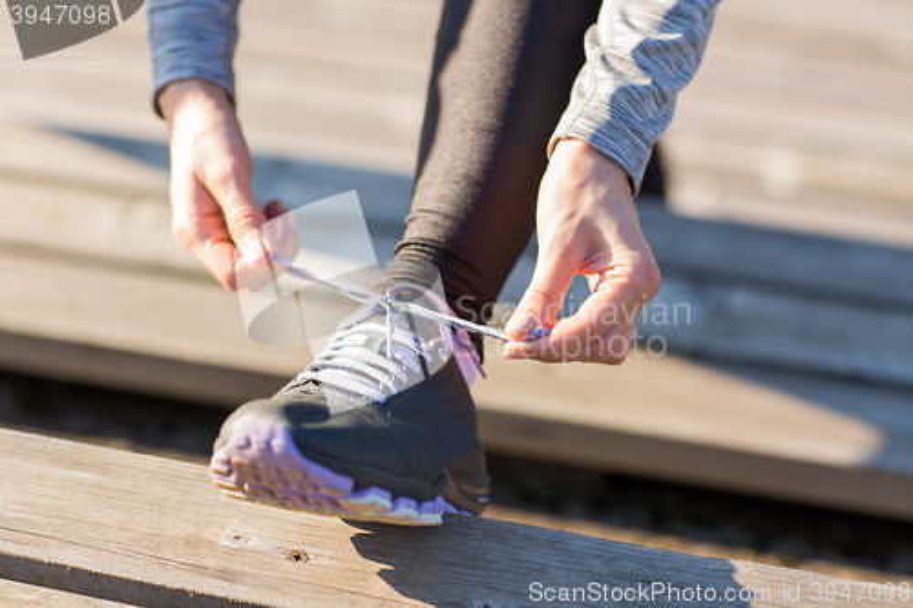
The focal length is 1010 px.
dist the athletic shoe @ (x=367, y=424) to the shoe sole @ (x=307, y=481) (centimeters) ... 7
the shoe sole @ (x=307, y=481) observed depth (centimeters) ... 66
